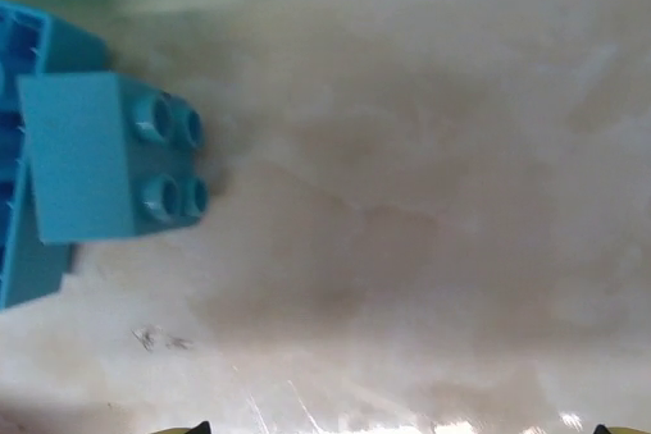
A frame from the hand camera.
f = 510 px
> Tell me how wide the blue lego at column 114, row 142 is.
3.5 cm.
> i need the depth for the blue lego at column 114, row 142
9.5 cm.
